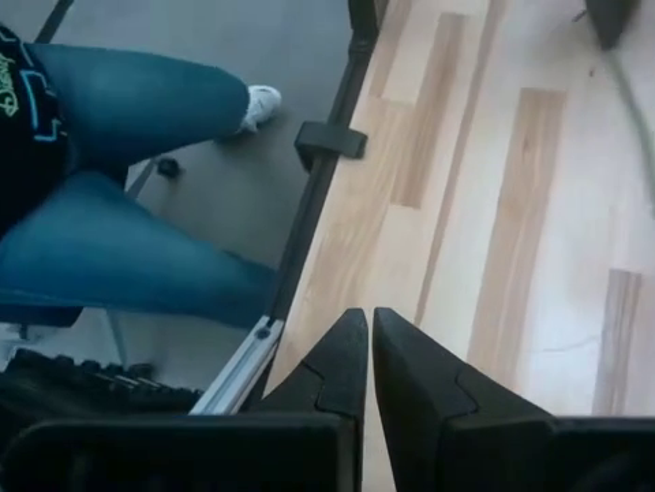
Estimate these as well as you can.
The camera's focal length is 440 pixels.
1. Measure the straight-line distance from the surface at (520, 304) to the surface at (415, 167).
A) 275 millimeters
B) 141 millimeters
B) 141 millimeters
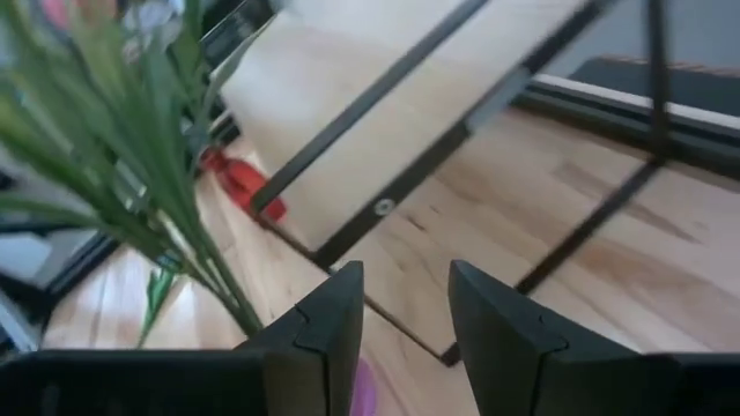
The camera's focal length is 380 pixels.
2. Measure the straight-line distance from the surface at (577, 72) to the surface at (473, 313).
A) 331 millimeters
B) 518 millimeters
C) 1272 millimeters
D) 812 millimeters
A) 331 millimeters
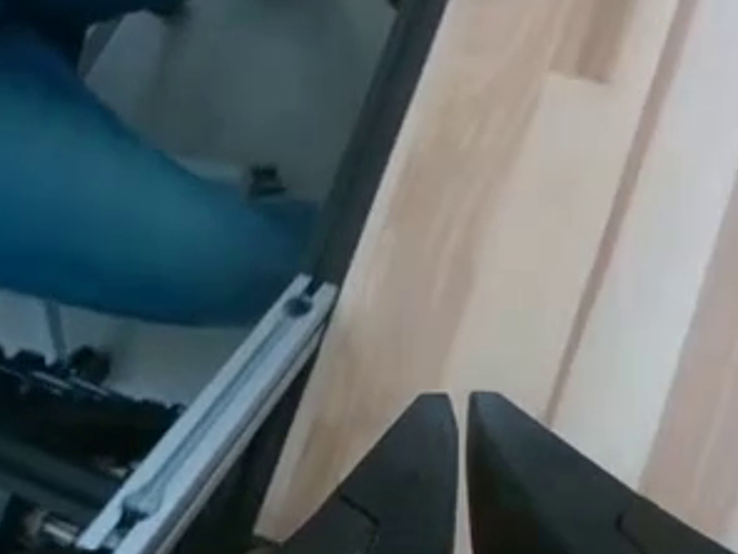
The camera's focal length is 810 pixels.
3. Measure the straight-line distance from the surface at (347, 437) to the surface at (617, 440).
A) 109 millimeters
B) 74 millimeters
A) 109 millimeters
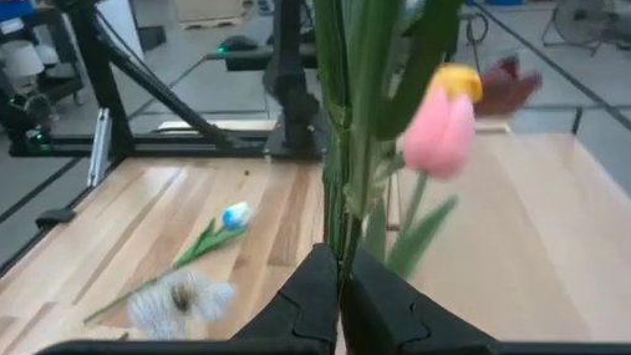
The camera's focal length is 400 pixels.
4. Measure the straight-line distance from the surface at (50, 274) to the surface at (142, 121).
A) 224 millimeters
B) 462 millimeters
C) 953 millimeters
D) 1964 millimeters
B) 462 millimeters
